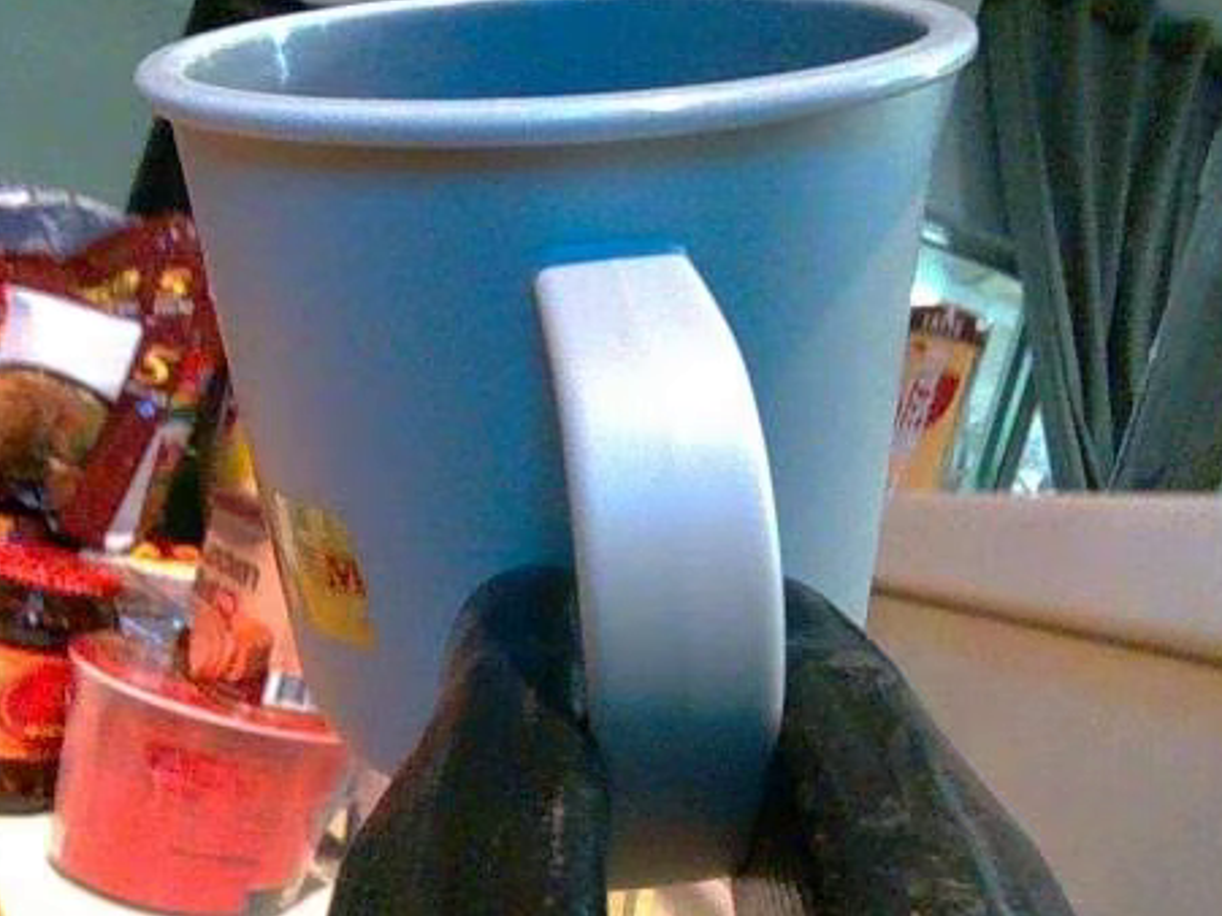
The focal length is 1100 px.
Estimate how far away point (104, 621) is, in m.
0.471
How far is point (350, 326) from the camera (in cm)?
9.9
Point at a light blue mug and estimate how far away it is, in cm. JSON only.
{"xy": [559, 253], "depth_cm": 8.9}
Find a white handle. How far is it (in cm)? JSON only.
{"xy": [676, 532], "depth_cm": 7.0}
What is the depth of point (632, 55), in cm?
15.5
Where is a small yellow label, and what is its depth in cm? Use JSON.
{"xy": [321, 556], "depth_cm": 11.9}
